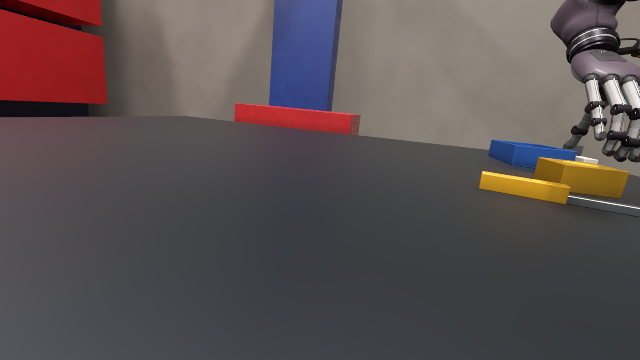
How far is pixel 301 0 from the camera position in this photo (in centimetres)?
231.6

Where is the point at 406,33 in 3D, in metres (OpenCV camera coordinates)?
(0.756, -1.281, 2.618)

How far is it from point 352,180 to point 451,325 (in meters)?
0.356

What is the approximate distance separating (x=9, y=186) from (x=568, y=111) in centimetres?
329.1

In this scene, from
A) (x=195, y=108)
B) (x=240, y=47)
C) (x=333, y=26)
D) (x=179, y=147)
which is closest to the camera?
(x=179, y=147)

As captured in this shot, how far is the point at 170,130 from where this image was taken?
977mm

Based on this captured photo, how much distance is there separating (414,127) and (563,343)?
9.055ft

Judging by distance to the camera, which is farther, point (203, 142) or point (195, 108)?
point (195, 108)

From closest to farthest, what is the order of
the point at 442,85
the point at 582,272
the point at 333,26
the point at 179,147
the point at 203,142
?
the point at 582,272
the point at 179,147
the point at 203,142
the point at 333,26
the point at 442,85

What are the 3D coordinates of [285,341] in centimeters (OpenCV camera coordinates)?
(-1.8, 8.2, 15.2)

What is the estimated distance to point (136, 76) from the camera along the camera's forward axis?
10.619 ft

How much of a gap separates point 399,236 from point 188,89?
3354 millimetres

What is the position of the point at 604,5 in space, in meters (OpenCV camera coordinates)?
(0.458, -0.281, 0.482)

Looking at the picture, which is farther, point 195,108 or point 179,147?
point 195,108

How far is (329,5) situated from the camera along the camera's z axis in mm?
2282

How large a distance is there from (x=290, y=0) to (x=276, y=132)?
5.263ft

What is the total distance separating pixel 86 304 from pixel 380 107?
281.7 centimetres

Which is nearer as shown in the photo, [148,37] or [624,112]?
[624,112]

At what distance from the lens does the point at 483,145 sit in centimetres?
268.0

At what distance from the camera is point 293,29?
2373 mm

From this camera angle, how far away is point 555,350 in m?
0.164

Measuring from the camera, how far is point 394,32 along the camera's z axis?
263.6cm

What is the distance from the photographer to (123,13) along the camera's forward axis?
311.6 cm
